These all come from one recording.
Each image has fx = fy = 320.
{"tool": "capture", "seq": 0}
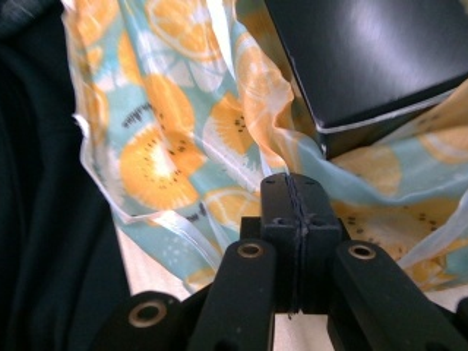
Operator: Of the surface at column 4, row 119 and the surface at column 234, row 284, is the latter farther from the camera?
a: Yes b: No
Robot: b
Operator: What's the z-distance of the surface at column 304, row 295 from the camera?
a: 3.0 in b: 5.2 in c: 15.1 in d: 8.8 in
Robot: a
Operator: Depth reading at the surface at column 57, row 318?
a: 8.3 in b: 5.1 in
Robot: a
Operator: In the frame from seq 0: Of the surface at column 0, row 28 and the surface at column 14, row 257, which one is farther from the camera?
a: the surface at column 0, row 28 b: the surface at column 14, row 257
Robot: a
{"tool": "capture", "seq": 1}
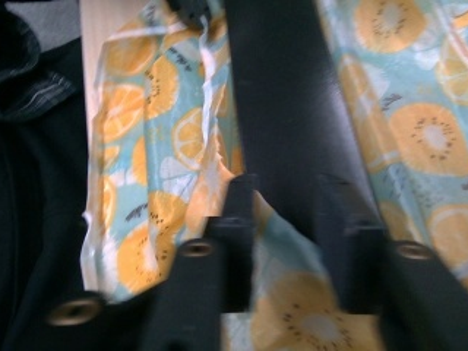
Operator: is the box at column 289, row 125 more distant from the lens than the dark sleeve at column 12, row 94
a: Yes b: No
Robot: b
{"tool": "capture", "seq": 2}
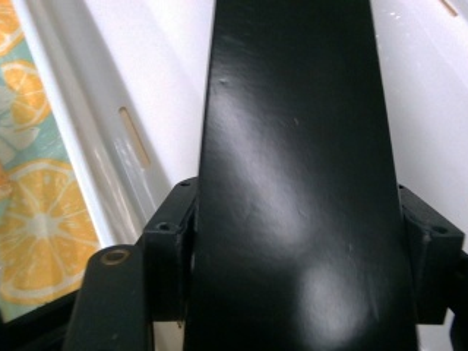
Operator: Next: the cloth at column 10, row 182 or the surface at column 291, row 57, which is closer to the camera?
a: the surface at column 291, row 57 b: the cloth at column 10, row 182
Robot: a
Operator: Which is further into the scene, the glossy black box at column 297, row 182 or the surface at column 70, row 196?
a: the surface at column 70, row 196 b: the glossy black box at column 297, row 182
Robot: a
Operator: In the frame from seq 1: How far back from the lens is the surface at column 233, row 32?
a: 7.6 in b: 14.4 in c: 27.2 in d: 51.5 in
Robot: a
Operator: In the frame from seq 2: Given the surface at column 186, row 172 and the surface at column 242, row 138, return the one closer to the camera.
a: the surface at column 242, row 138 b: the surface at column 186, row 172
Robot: a
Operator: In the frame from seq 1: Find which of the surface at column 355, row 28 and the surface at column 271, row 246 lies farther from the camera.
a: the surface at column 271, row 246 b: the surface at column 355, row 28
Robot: b
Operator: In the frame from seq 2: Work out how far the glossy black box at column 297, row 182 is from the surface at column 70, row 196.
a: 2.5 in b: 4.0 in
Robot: b
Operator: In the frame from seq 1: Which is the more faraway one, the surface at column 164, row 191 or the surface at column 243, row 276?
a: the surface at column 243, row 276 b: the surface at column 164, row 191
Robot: b
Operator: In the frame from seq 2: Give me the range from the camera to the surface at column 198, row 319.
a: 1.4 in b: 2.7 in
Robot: b
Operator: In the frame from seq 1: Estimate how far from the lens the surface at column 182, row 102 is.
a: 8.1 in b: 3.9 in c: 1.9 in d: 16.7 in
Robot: a
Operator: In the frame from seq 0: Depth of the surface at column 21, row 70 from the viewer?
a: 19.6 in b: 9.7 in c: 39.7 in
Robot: b
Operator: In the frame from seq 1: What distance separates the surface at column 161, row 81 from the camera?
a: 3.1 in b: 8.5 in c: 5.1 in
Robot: b
